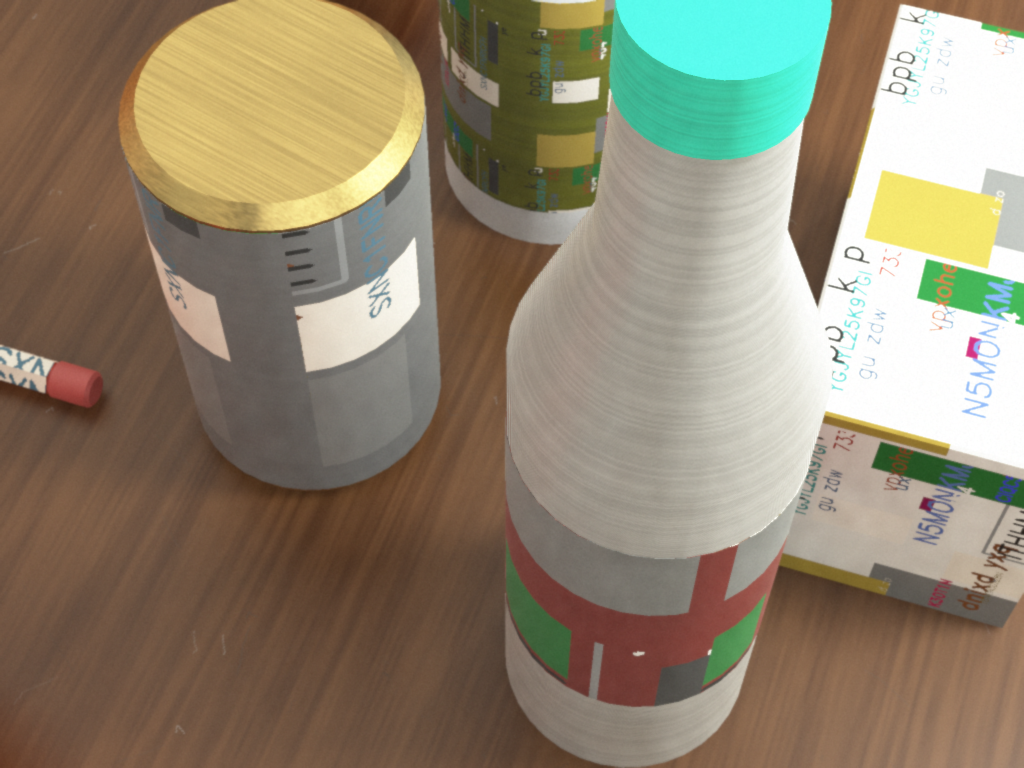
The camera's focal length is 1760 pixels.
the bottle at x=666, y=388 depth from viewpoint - 293 millimeters
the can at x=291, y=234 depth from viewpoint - 366 millimeters
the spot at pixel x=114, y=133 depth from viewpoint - 529 millimeters
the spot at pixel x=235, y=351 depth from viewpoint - 407 millimeters
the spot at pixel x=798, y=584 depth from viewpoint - 452 millimeters
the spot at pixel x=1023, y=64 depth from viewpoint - 442 millimeters
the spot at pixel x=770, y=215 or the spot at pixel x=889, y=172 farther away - The spot at pixel x=889, y=172
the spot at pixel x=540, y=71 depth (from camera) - 446 millimeters
